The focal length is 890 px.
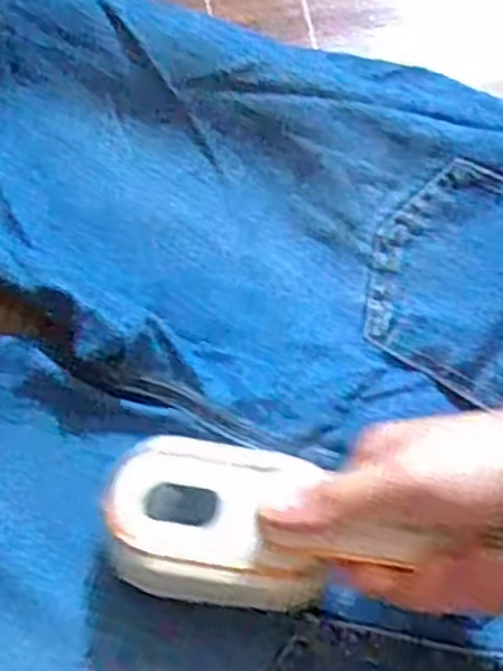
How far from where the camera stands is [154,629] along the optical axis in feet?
1.449

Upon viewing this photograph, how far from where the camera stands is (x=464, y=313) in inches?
18.69

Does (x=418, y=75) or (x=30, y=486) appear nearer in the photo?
(x=30, y=486)

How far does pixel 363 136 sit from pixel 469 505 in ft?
0.751

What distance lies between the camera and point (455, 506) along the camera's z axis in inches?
13.55

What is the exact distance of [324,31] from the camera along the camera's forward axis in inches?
21.51

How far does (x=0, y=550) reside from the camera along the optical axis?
1.471ft

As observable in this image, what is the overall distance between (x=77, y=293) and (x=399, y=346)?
0.172 m

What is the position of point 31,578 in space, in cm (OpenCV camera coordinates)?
(-10.5, 11.6, 44.6)

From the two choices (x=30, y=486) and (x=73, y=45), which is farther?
(x=73, y=45)

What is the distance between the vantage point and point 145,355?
1.510ft

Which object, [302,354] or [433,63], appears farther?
[433,63]

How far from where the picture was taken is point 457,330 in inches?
18.61

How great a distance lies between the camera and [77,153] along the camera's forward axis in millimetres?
509

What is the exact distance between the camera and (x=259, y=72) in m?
0.490

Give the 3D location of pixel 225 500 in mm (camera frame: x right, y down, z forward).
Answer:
(-12, 74, 413)

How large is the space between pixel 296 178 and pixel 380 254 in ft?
0.212

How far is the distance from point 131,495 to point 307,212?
0.185 m

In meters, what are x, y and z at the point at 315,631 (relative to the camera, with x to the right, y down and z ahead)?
(0.031, 0.140, 0.441)

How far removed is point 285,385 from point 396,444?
11.1cm

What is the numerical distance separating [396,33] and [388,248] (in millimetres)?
153
